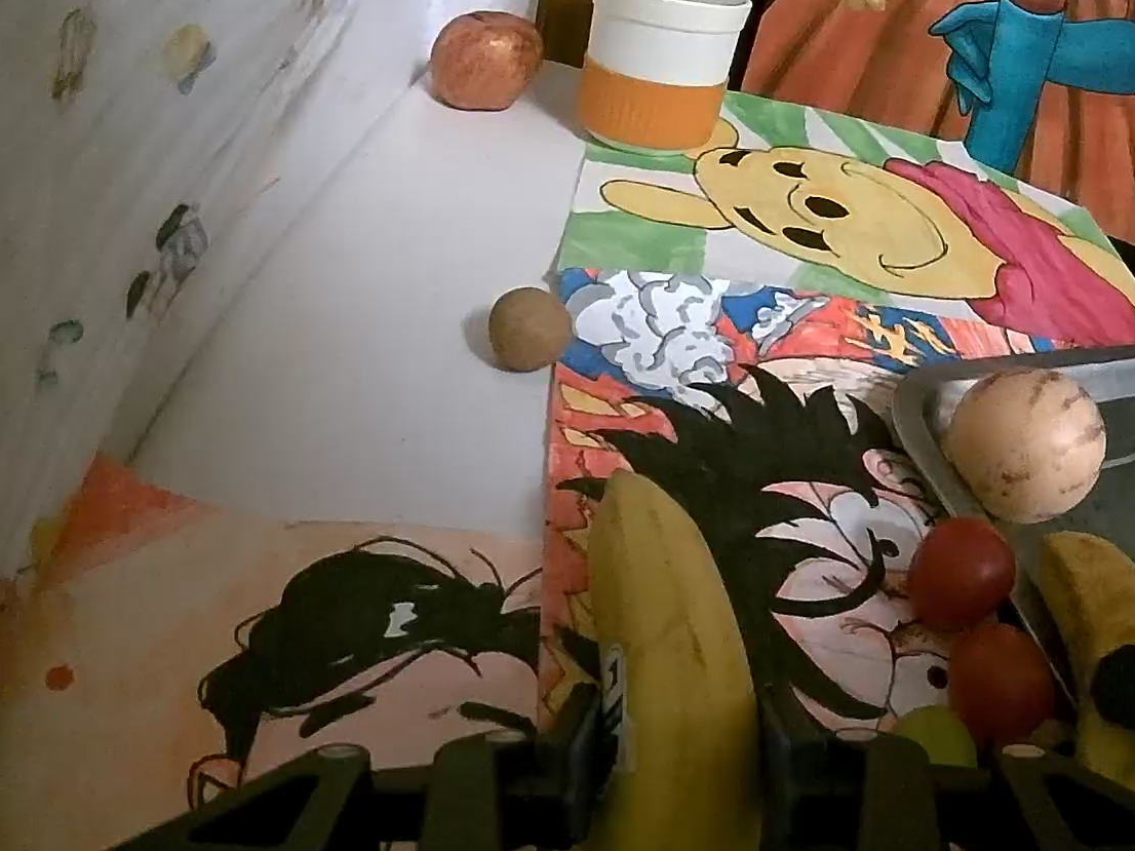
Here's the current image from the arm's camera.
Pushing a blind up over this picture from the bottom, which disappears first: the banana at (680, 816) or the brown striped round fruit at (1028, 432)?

the banana

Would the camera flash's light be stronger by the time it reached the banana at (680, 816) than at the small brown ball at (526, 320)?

yes

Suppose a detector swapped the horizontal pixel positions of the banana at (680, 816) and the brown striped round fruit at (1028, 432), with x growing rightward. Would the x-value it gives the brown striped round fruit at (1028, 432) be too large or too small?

too small

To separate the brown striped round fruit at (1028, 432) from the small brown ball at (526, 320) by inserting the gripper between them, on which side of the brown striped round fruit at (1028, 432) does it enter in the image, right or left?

left

